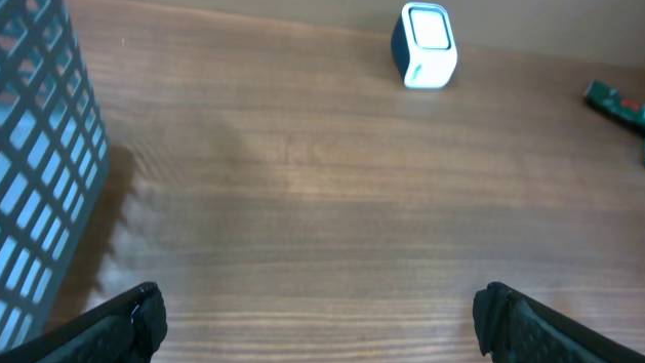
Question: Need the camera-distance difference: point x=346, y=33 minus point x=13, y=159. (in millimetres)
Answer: about 423 mm

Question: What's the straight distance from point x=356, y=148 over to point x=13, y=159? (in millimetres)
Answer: about 368 mm

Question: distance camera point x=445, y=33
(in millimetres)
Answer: about 561 mm

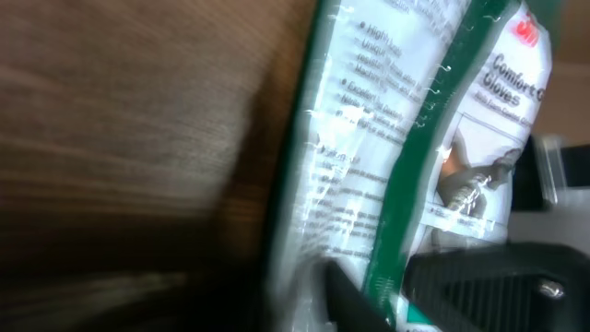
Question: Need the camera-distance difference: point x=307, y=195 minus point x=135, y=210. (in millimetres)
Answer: about 31 mm

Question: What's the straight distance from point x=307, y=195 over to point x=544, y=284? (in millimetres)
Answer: about 97 mm

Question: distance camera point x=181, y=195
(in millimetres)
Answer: about 72 mm

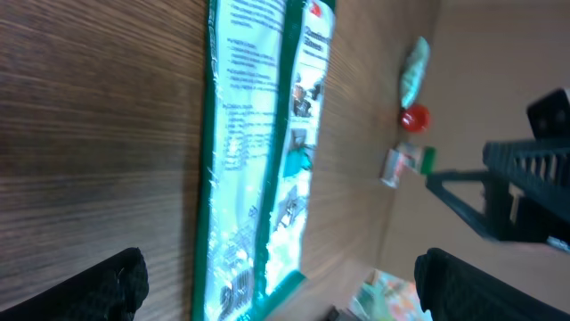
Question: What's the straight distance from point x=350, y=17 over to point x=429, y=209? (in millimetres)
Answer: about 613 mm

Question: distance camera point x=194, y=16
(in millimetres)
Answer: about 142 mm

